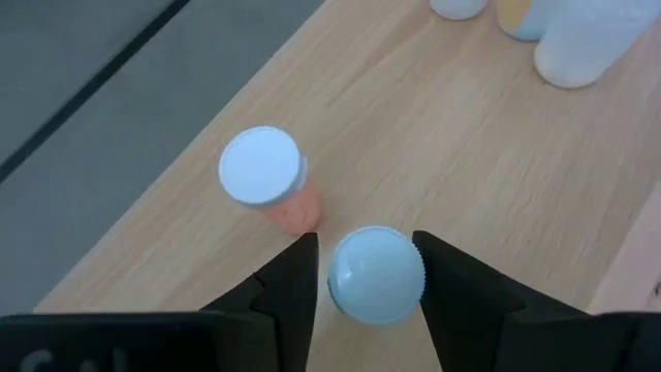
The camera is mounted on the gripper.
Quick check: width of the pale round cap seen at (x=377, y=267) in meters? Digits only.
0.025
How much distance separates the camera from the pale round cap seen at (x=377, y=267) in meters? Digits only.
0.084
